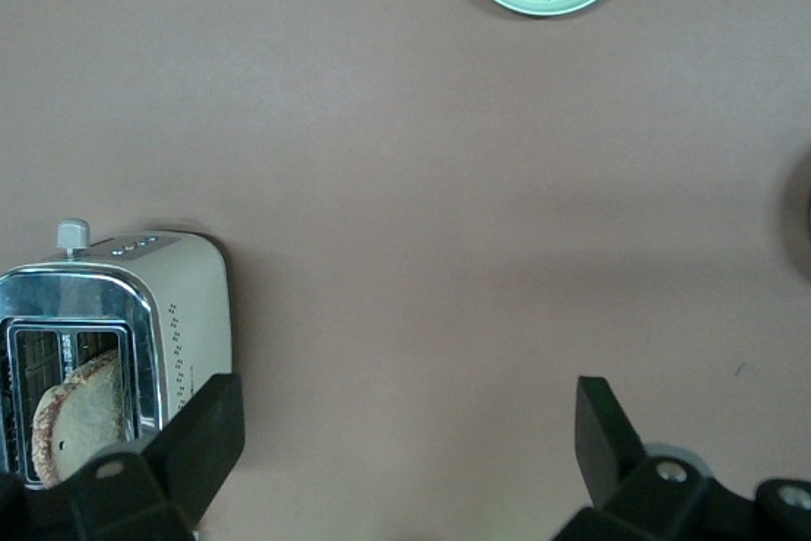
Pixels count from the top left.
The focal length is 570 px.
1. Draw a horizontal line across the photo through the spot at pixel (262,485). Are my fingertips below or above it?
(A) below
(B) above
B
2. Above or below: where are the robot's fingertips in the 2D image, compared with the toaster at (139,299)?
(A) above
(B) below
B
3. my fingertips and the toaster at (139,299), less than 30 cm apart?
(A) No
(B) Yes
A
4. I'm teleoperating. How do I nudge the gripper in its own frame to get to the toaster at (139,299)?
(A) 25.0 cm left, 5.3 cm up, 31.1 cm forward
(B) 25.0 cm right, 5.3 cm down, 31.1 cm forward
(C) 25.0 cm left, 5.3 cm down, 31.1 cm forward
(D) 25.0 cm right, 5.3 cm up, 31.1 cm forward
C
